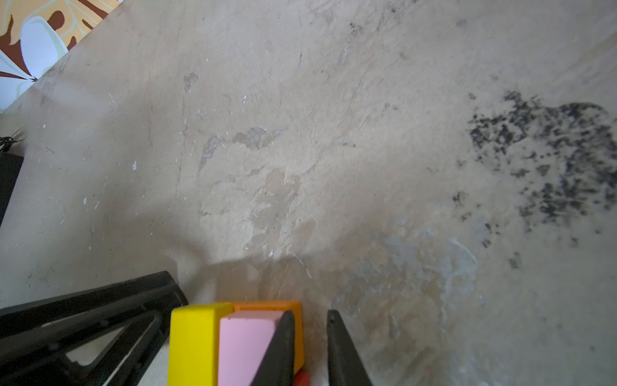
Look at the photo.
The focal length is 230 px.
Input: Estimate depth: pixel (545, 370).
A: 5.1 cm
B: 8.3 cm
Output: B: 8.3 cm
Input: Estimate depth: pixel (404, 186).
A: 6.7 cm
B: 11.4 cm
C: 2.3 cm
D: 3.9 cm
Output: B: 11.4 cm
Input: Estimate depth: pixel (462, 306).
A: 9.6 cm
B: 18.6 cm
C: 4.9 cm
Output: A: 9.6 cm
